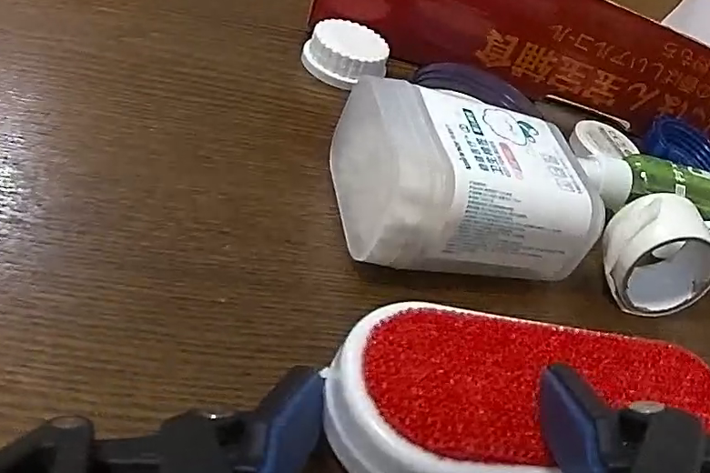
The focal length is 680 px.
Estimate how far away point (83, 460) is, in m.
0.08
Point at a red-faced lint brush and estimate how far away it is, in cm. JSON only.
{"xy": [430, 388], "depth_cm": 16.2}
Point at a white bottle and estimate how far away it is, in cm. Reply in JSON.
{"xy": [440, 179], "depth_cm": 20.6}
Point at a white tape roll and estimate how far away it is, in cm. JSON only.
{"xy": [653, 282], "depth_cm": 27.4}
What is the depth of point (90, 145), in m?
0.22
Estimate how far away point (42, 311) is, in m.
0.17
